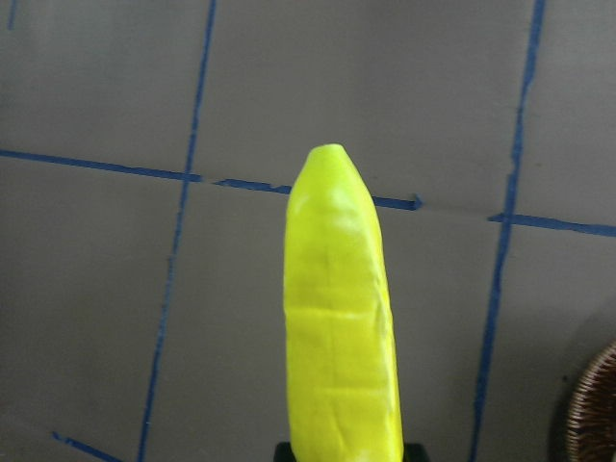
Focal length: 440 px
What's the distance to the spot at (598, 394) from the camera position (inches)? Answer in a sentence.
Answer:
Measured from the camera, the spot at (598, 394) is 15.4 in away.
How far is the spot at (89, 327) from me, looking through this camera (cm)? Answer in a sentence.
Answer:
Looking through the camera, the spot at (89, 327) is about 63.5 cm away.
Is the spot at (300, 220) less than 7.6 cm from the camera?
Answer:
no
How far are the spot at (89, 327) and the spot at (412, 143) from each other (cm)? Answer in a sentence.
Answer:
The estimated distance from the spot at (412, 143) to the spot at (89, 327) is 50.8 cm.
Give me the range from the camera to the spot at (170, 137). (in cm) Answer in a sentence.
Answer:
The estimated depth of the spot at (170, 137) from the camera is 61.0 cm.
